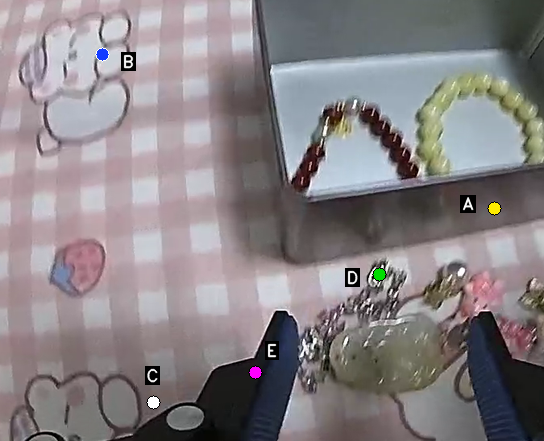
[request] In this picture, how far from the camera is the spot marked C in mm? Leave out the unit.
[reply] 176
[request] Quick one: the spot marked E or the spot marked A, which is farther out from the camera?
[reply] spot marked A
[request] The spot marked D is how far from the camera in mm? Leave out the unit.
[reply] 191
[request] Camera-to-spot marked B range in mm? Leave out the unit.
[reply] 230
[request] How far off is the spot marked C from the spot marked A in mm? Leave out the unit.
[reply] 147
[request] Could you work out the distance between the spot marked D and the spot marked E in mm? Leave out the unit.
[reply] 104
